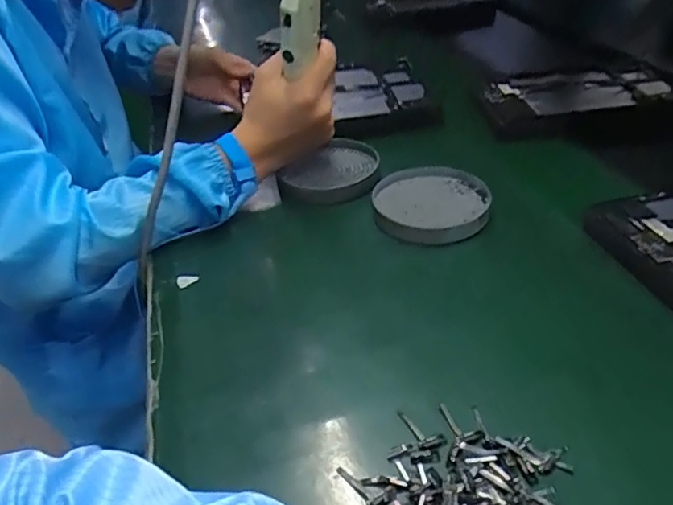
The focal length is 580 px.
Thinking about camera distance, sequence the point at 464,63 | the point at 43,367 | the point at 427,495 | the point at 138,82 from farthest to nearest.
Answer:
1. the point at 464,63
2. the point at 138,82
3. the point at 43,367
4. the point at 427,495

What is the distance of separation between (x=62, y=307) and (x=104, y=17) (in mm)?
481

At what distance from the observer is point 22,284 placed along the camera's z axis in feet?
1.696

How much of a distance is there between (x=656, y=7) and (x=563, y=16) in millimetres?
246

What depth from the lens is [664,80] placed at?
0.757 metres

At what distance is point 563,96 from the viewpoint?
779 millimetres

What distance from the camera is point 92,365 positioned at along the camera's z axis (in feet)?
2.271

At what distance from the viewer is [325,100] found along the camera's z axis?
0.573 metres

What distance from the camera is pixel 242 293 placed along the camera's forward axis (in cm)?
60.0

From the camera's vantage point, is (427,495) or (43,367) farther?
(43,367)

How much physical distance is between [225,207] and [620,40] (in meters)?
1.116

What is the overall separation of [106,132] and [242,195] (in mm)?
267

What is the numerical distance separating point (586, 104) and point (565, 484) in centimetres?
57.6

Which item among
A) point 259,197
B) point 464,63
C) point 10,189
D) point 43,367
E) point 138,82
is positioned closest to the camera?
point 10,189

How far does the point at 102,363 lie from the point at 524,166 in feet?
1.853

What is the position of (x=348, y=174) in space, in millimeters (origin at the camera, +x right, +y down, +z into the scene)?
(13, -86, 645)

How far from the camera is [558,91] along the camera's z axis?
792 mm

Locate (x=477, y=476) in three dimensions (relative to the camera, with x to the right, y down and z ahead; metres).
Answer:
(0.082, 0.131, 0.340)

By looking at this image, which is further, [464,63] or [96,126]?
[464,63]

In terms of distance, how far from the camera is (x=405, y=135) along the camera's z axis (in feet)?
2.356

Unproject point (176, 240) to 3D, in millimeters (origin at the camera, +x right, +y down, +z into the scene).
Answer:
(-158, -12, 574)

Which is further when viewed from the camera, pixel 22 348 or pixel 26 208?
pixel 22 348

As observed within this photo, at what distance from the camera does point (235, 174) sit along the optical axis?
1.885 feet
